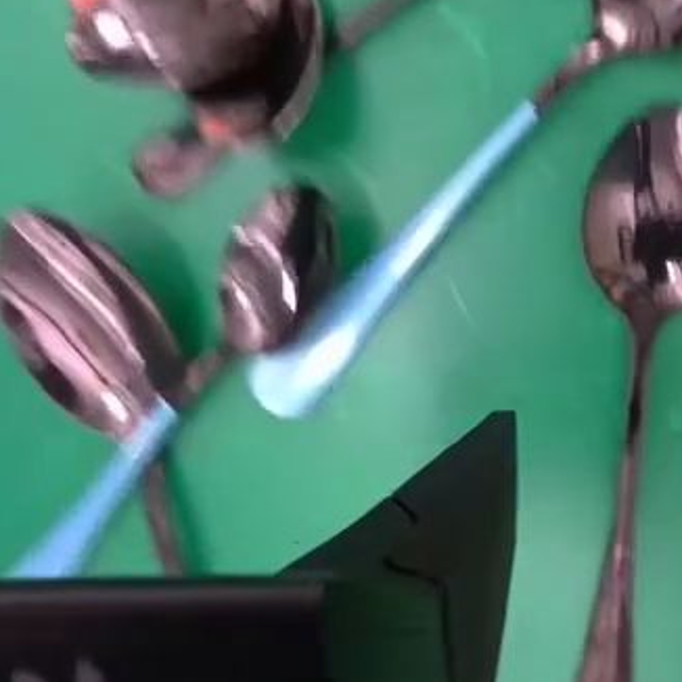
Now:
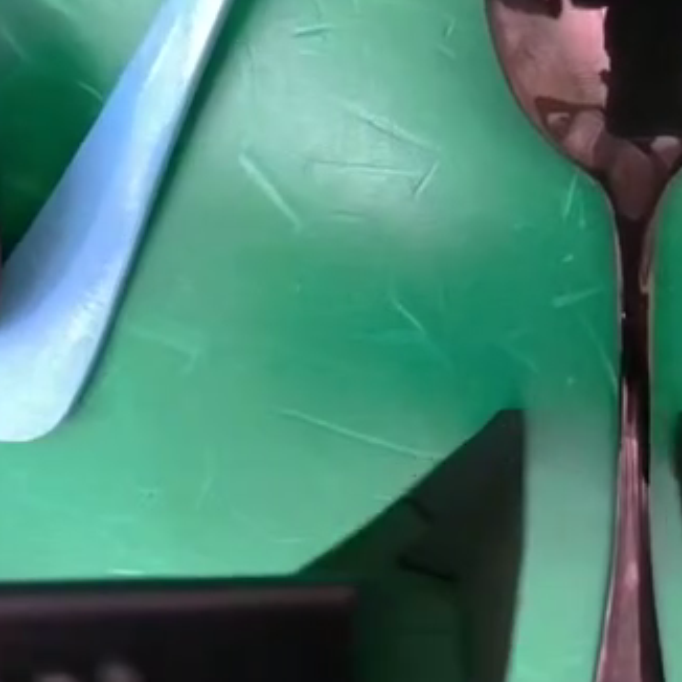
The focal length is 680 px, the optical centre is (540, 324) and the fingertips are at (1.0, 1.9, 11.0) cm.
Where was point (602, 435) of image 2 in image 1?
[610, 458]
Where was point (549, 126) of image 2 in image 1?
[603, 284]
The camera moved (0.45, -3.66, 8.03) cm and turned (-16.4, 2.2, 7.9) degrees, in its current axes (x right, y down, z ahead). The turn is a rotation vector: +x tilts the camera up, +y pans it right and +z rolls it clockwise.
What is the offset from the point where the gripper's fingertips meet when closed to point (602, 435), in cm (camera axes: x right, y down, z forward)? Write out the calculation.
Same point in image 1: (610, 458)
Lens distortion: small
Without the rotation = (610, 458) rotated by (16.4, -2.2, -7.9) degrees = (587, 253)
Disparity in y = 253 − 435 = -182 px
Pixels from centre = 253 − 324 = -71 px
Depth = (focal length × move down − pixels from centre × move ahead) ÷ disparity = (680 × (-3.66) − (-71) × 8.03) ÷ (-182) = (-2488.8 − (-570.13)) ÷ (-182) = -1918.67 ÷ (-182) = 10.5 cm
Right of the camera = (x − centre x) × depth ÷ focal length = (602 − 540) × 10.5 ÷ 680 = 1.0 cm
Down from the camera = (y − centre y) × depth ÷ focal length = (435 − 324) × 10.5 ÷ 680 = 1.7 cm
Offset = (right, down, depth) − fingertips = (1.0, 1.7, 10.5) − (1.0, 1.9, 11.0) = (0.0, -0.2, -0.5) cm
Between the fingers? yes
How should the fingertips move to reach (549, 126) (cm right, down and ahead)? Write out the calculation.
Same point in image 1: (603, 284)
Lens distortion: small
Without the rotation = (603, 284) rotated by (16.4, -2.2, -7.9) degrees = (559, 73)
Disparity in y = 73 − 126 = -53 px
Pixels from centre = 73 − 324 = -251 px
Depth = (focal length × move down − pixels from centre × move ahead) ÷ disparity = (680 × (-3.66) − (-251) × 8.03) ÷ (-53) = (-2488.8 − (-2015.53)) ÷ (-53) = -473.27 ÷ (-53) = 8.9 cm
Right of the camera = (x − centre x) × depth ÷ focal length = (549 − 540) × 8.9 ÷ 680 = 0.1 cm
Down from the camera = (y − centre y) × depth ÷ focal length = (126 − 324) × 8.9 ÷ 680 = -2.6 cm
Offset = (right, down, depth) − fingertips = (0.1, -2.6, 8.9) − (1.0, 1.9, 11.0) = (-0.9, -4.5, -2.1) cm
Between the fingers? no
